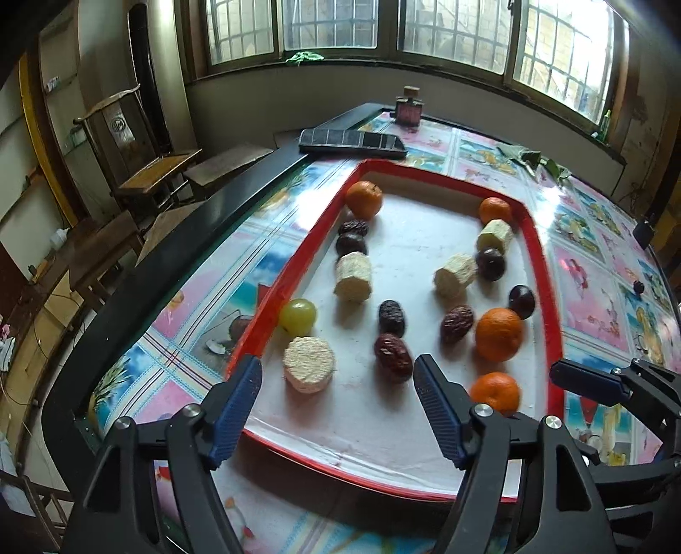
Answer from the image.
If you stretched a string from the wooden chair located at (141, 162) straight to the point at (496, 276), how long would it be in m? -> 1.676 meters
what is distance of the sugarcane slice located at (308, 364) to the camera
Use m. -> 0.140 meters
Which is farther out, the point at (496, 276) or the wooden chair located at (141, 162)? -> The wooden chair located at (141, 162)
